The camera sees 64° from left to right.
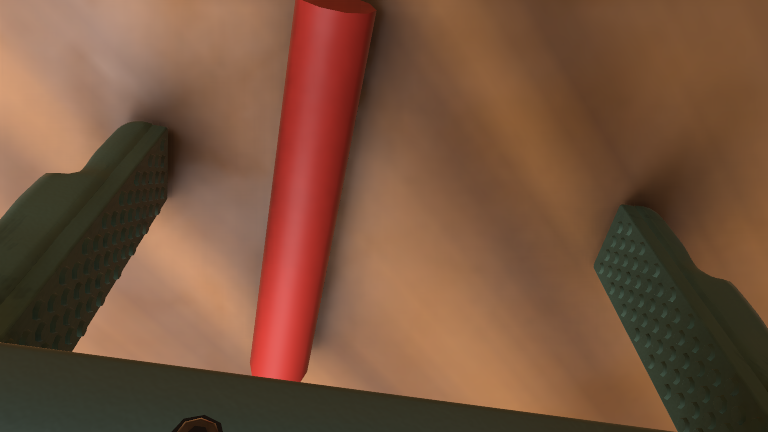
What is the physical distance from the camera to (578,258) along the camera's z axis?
6.38 inches

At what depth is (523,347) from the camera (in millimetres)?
178

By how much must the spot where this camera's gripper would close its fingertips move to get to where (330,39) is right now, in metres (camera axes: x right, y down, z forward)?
(-0.013, -0.030, -0.036)

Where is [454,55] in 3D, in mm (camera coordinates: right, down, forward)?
(15, -35, 134)

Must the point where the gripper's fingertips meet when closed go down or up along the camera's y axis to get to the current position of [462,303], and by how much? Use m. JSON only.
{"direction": "down", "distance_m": 0.028}

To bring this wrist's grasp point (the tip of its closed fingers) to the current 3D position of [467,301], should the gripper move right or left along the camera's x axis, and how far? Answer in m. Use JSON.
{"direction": "right", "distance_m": 0.020}

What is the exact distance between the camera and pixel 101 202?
11.0 cm

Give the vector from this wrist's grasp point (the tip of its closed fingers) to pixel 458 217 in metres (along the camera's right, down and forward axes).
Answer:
(0.016, 0.004, 0.003)

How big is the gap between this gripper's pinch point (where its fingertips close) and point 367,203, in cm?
0.7

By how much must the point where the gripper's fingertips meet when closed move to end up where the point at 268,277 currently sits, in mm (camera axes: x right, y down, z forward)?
(-31, 19, -4)

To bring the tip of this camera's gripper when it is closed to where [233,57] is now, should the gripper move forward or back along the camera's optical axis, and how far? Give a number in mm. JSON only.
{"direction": "back", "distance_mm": 18}

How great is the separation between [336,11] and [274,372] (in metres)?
0.094

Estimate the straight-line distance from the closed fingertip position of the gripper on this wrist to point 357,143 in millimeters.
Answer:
18

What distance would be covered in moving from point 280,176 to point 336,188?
1.3cm

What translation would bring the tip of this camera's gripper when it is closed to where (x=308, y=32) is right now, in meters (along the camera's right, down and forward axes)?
(-0.017, -0.031, -0.035)

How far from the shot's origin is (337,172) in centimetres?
13.4

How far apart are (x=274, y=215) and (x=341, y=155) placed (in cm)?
2.2

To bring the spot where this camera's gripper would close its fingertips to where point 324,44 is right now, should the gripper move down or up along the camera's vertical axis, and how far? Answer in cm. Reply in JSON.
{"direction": "up", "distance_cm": 2.9}

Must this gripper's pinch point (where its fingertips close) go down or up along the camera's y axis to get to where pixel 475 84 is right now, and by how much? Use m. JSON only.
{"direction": "up", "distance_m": 0.026}

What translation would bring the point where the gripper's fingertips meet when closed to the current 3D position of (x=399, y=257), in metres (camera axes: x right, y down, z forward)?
(0.001, 0.015, 0.009)
